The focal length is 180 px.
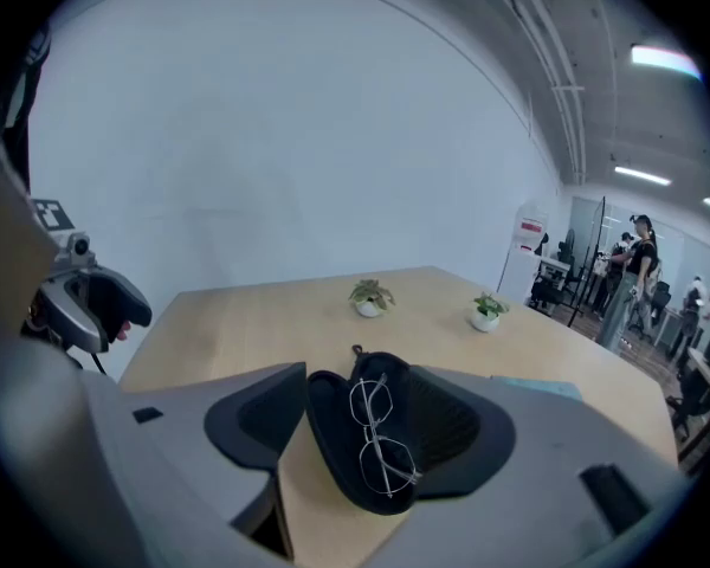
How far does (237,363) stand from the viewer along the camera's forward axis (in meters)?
0.238

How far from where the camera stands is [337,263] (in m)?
0.681

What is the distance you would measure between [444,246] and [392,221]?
1.369ft

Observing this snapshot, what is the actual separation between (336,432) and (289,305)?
31.5 centimetres

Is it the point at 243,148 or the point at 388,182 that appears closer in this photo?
the point at 243,148

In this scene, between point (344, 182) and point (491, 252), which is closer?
point (344, 182)

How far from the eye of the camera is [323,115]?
1.496 feet

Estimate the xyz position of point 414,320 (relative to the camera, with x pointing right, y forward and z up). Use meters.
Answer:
(0.140, 0.402, -0.085)

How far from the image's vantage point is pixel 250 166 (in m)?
0.429

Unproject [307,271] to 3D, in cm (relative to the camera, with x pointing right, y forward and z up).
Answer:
(-17.4, 63.3, 4.5)

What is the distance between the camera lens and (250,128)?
38.1 cm

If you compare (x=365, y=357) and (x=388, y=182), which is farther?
(x=388, y=182)

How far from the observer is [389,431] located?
163 mm

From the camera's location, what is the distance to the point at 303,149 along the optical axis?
1.570ft

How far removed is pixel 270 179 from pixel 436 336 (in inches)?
24.59

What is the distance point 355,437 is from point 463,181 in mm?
1195

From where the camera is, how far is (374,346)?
1.030 ft

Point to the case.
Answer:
(329, 452)
